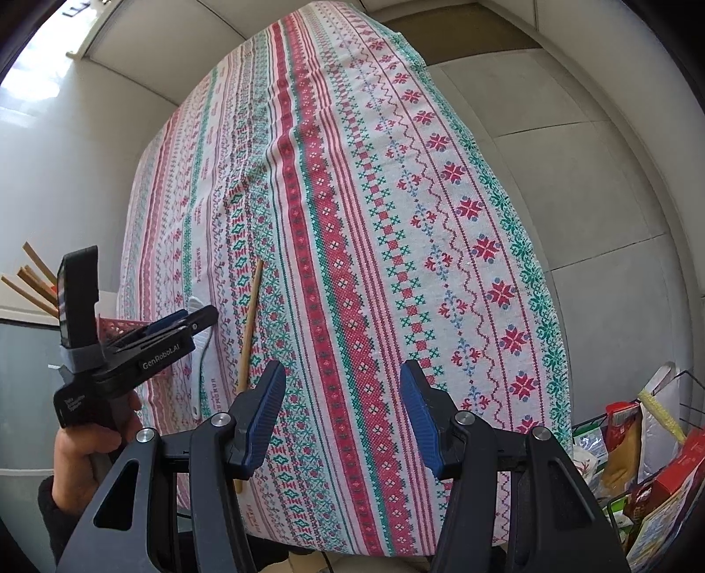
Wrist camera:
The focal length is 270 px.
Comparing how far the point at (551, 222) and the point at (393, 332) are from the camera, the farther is the point at (551, 222).
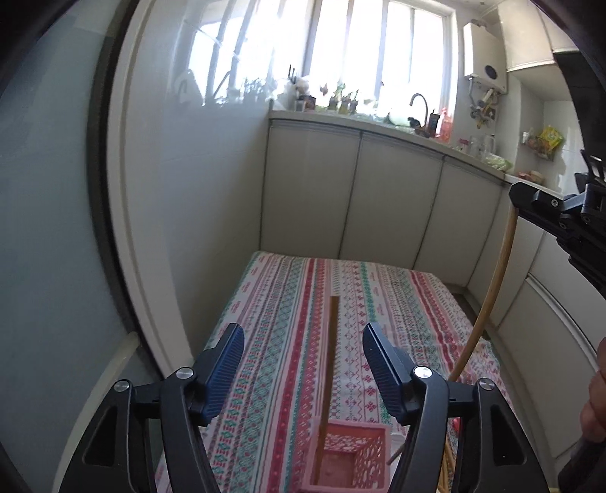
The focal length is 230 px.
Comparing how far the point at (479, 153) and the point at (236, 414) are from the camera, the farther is the point at (479, 153).
